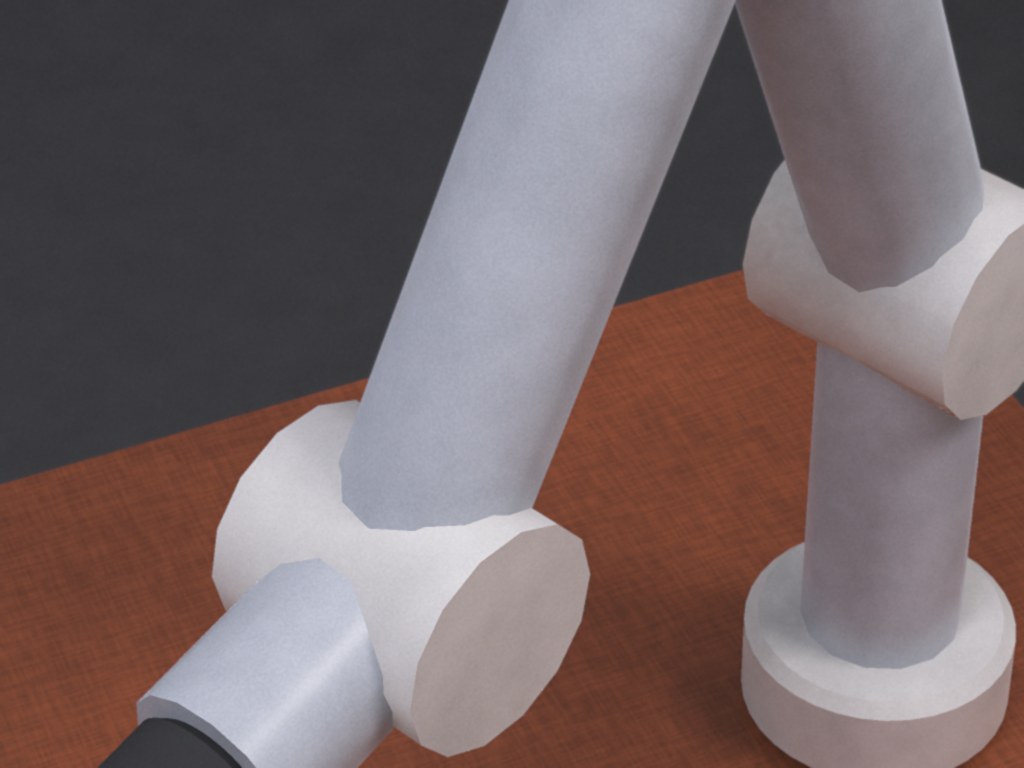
[request] distance between the spot at (503, 474) and the spot at (973, 642)?
Options: 443 millimetres | 254 millimetres
[reply] 254 millimetres
[request] Camera-to-spot at (779, 590) range?
Options: 1926 millimetres | 8293 millimetres | 3997 millimetres | 928 millimetres
[reply] 928 millimetres
[request] Could you estimate how far the spot at (973, 642) is from the camera?
Options: 443 millimetres | 1869 millimetres | 910 millimetres
[reply] 910 millimetres
[request] Distance of the spot at (779, 590) relative to the spot at (859, 641)?
Options: 87 millimetres | 40 millimetres
[reply] 40 millimetres
[request] Along the viewing direction, how far away is the spot at (871, 706)?
Options: 1374 millimetres | 579 millimetres | 892 millimetres
[reply] 892 millimetres
[request] How far is the spot at (859, 641) from me, looking through this camera?
Options: 897 millimetres | 3077 millimetres | 1661 millimetres
[reply] 897 millimetres
[request] How far apart, point to point, are the spot at (871, 706) and the spot at (658, 750)?
Options: 45 millimetres | 72 millimetres | 27 millimetres | 17 millimetres
[reply] 72 millimetres
[request] What distance is the spot at (909, 646) from the camera at?
Options: 5124 millimetres | 897 millimetres | 1603 millimetres | 2866 millimetres
[reply] 897 millimetres
